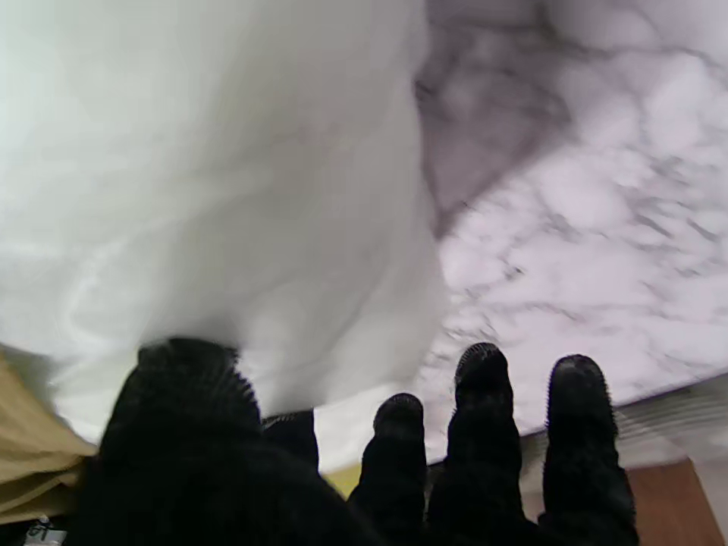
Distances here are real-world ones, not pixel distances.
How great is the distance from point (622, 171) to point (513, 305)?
111mm

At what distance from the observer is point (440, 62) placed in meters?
0.152

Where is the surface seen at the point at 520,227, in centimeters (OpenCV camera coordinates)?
(8.4, -2.4, 21.8)

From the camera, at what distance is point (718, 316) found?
290mm

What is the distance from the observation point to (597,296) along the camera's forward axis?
0.881ft

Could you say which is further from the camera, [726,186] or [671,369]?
[671,369]

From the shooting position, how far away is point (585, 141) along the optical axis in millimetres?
177

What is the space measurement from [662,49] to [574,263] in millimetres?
122

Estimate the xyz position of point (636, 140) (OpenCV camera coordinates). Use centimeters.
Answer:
(11.9, -5.8, 17.7)

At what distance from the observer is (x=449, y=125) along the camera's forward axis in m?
0.172

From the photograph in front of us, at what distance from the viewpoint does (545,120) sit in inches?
6.68

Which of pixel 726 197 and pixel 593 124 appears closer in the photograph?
pixel 593 124

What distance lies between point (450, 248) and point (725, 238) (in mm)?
158

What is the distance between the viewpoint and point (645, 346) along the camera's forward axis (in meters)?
0.324

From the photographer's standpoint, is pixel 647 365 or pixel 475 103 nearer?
pixel 475 103

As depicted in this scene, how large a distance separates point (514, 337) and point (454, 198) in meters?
0.154

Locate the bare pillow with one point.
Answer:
[174,189]

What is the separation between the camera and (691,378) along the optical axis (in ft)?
1.230
